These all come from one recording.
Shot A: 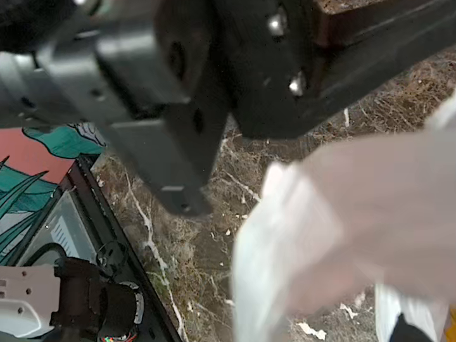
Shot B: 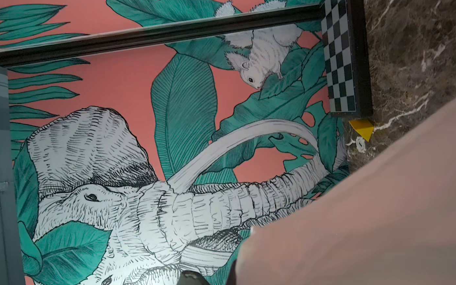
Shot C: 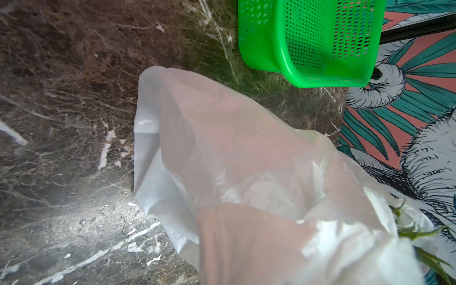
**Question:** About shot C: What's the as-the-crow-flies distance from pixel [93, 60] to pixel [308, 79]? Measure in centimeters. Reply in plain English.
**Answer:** Estimated: 23.3 cm.

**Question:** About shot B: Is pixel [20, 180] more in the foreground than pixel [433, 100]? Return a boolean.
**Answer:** False

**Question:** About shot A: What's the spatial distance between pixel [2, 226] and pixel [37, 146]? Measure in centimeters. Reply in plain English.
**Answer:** Best guess: 16.5 cm.

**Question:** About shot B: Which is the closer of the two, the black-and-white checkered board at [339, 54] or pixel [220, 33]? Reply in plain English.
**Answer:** Pretty sure it's the black-and-white checkered board at [339, 54].

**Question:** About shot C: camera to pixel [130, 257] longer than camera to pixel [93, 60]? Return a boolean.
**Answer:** True

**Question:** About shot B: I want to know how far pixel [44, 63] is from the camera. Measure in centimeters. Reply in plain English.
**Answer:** I'd say 69.2 cm.

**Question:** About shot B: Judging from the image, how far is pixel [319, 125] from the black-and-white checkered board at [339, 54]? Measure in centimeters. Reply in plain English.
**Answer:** approx 20.6 cm

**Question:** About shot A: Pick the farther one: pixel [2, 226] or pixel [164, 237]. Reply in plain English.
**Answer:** It's pixel [2, 226].

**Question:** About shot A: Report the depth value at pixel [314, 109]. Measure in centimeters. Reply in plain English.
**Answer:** Roughly 12.6 cm.

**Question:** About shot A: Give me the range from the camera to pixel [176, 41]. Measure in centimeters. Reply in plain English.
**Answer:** 9.0 cm.

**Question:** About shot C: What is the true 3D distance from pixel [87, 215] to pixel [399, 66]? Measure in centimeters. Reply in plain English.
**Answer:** About 87.8 cm apart.

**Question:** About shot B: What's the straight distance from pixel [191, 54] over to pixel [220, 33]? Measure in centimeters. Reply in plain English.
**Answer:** Best guess: 10.3 cm.

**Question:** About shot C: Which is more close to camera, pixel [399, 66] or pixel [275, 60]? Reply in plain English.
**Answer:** Pixel [275, 60] is closest.

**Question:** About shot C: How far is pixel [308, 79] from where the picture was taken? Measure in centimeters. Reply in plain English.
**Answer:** About 19.9 cm from the camera.

